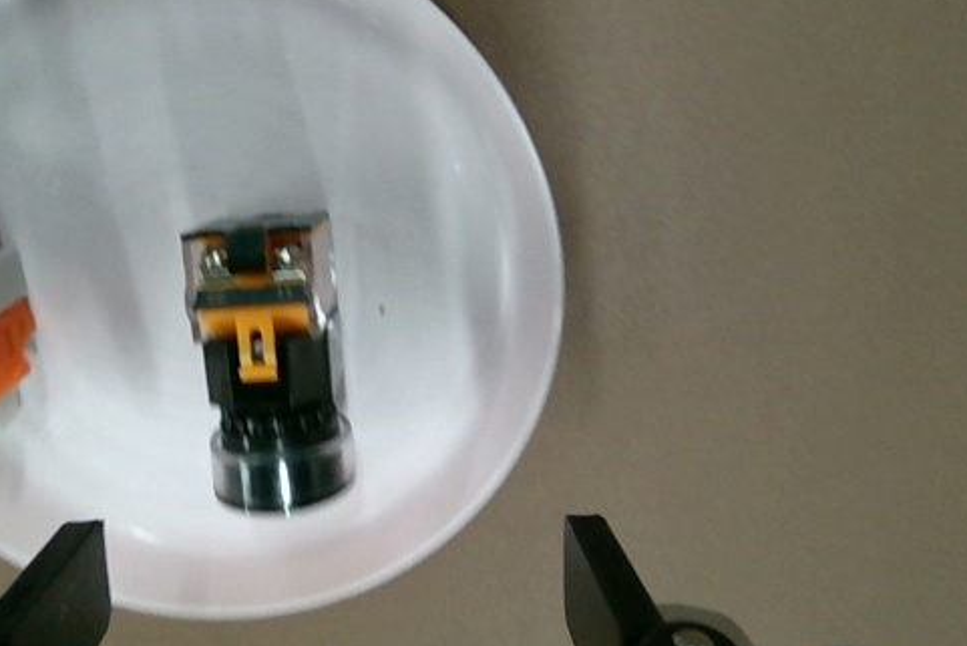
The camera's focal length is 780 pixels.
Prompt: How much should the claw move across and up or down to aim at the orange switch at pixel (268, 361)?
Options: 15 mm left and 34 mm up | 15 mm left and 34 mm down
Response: 15 mm left and 34 mm up

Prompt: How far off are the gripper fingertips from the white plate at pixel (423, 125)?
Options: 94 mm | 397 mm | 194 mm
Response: 94 mm

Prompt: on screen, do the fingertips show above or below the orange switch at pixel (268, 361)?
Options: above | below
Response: below

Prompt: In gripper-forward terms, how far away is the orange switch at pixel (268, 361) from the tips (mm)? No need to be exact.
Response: 11 mm

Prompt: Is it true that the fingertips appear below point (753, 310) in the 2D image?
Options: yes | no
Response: yes

